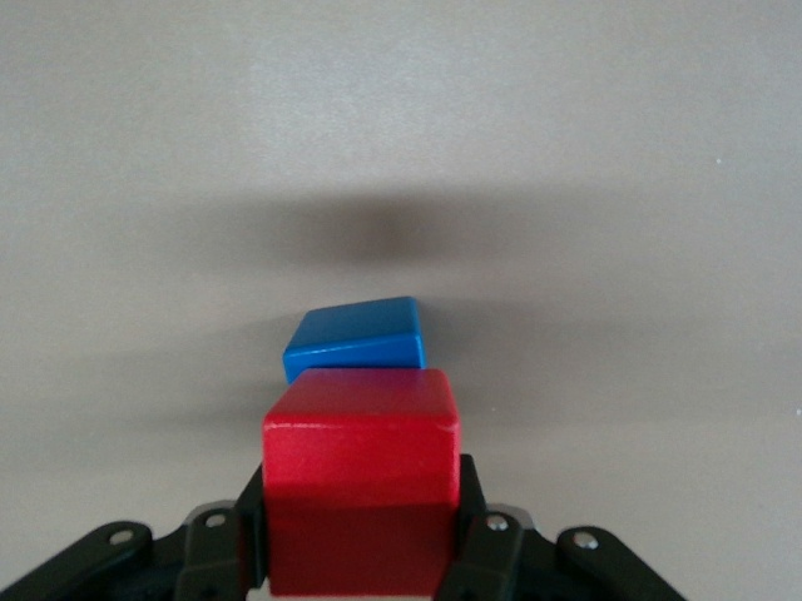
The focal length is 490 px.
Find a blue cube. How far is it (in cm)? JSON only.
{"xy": [354, 336], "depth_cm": 17.5}
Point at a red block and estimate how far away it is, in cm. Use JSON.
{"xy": [361, 495], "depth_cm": 12.3}
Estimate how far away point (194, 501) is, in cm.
23.9
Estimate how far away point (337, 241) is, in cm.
20.6
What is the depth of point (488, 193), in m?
0.202
